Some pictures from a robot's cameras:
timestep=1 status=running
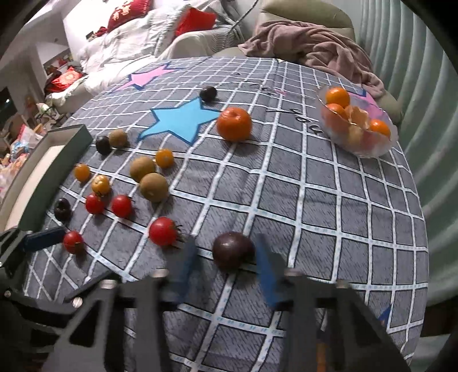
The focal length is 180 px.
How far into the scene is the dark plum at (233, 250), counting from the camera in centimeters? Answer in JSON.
{"answer_cm": 10.7}
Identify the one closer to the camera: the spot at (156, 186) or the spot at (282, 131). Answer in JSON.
{"answer": "spot at (156, 186)"}
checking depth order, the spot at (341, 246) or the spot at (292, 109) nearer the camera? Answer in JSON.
{"answer": "spot at (341, 246)"}
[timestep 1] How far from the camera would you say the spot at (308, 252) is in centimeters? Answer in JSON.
{"answer_cm": 11.9}
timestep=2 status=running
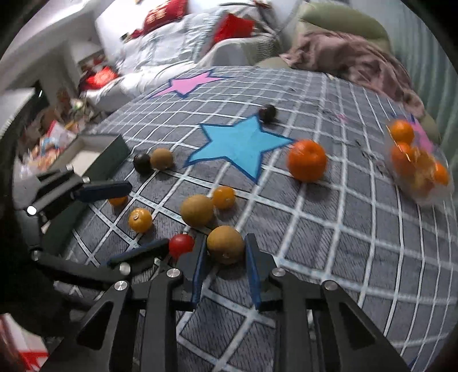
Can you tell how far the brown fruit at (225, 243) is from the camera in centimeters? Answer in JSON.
{"answer_cm": 10.7}
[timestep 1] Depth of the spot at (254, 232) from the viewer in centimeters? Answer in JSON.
{"answer_cm": 13.1}
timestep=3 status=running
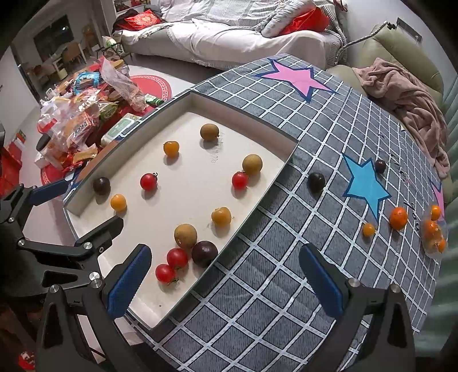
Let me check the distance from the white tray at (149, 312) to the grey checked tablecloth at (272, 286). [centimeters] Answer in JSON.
{"answer_cm": 14.5}
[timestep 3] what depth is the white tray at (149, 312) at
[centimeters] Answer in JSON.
{"answer_cm": 15.7}
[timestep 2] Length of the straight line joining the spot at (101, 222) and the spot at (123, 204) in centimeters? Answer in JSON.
{"answer_cm": 3.5}
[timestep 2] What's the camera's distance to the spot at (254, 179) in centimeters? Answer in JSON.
{"answer_cm": 16.4}
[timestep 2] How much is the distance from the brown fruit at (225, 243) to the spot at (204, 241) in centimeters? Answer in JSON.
{"answer_cm": 1.4}
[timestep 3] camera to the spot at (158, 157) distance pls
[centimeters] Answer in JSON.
{"answer_cm": 24.4}
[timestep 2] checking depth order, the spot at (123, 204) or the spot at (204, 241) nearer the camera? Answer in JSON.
{"answer": "spot at (204, 241)"}
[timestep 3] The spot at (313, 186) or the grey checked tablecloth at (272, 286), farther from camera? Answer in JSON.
{"answer": "spot at (313, 186)"}
